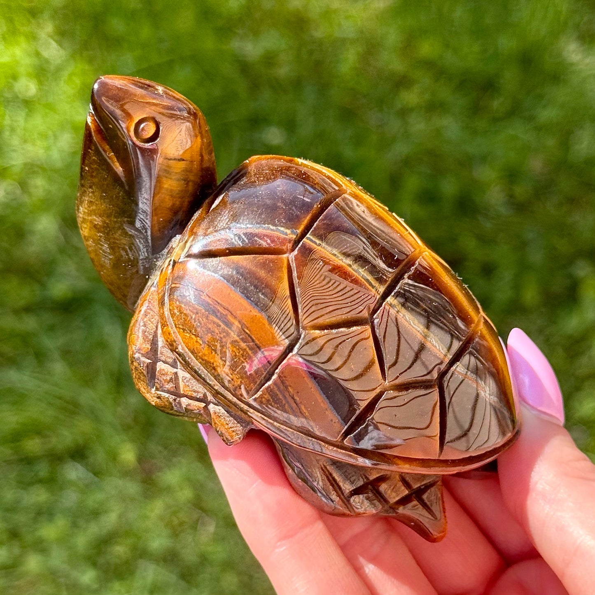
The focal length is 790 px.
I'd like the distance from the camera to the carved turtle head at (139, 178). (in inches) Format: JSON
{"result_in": 6}

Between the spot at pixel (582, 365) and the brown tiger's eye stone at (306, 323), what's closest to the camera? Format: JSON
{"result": "brown tiger's eye stone at (306, 323)"}

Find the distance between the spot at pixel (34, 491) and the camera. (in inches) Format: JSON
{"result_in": 8}

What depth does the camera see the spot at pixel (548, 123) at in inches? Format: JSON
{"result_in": 8}

